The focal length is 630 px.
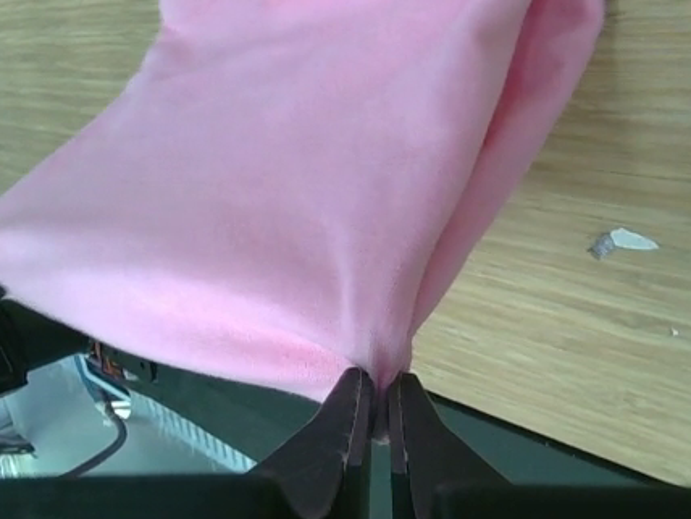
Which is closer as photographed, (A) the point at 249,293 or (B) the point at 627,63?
(A) the point at 249,293

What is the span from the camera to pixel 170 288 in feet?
0.63

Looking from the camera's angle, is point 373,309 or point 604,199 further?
point 604,199

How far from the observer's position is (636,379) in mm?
229

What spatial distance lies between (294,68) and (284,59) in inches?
0.48

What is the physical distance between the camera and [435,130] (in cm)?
17.3

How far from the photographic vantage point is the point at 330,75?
0.779 feet

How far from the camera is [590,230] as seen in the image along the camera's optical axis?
22.6 cm

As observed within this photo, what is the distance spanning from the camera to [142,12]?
0.37 meters

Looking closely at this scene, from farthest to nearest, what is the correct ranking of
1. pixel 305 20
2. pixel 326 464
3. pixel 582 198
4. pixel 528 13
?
pixel 305 20 → pixel 582 198 → pixel 528 13 → pixel 326 464

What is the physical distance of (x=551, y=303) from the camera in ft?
0.81

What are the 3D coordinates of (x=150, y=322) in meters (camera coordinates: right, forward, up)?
(-0.060, 0.198, -0.020)

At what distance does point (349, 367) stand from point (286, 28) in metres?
0.18

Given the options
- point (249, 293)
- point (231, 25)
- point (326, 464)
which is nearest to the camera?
point (326, 464)

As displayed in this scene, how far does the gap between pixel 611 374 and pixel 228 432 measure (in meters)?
0.29

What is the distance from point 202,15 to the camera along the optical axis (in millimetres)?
317

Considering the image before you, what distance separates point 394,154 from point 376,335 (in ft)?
0.22

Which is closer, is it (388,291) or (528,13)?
(388,291)

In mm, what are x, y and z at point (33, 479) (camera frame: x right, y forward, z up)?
(-17, 35, -12)

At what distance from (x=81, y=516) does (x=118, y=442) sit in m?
0.61

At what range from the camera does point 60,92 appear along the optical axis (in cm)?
46.2

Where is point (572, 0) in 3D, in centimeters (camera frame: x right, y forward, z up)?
(7.2, 19.9, 8.1)

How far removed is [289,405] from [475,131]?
25.9cm
